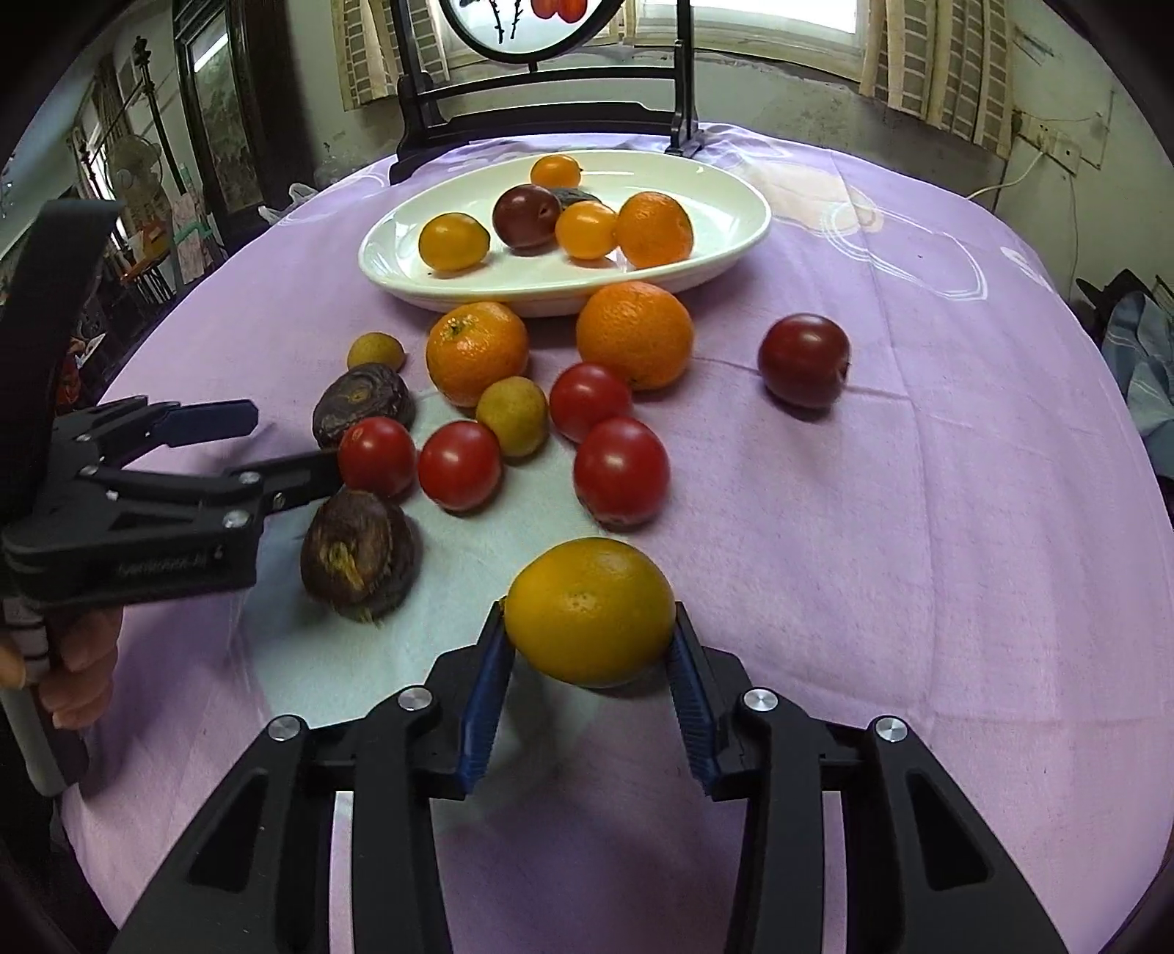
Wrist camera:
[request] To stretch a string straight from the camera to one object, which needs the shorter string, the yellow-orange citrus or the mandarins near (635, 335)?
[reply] The yellow-orange citrus.
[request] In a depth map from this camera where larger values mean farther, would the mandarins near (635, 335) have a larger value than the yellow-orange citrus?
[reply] Yes.
